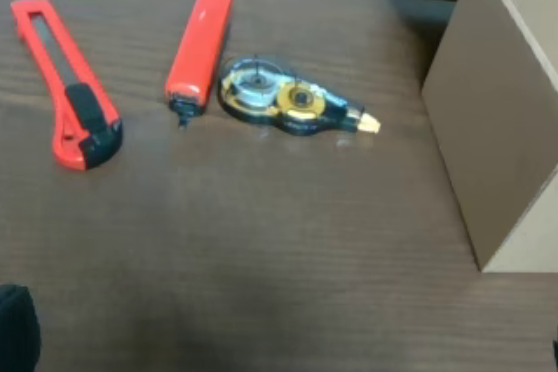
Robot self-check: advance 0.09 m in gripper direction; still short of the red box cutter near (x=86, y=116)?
Yes.
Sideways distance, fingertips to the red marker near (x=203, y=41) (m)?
0.051 m to the left.
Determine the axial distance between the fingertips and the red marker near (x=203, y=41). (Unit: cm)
23.3 cm.
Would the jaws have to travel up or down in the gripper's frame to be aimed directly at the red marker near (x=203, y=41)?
Down.
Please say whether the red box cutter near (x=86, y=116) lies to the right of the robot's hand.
No.
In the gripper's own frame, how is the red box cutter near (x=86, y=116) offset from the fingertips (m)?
0.107 m to the left, 0.055 m down, 0.192 m forward.
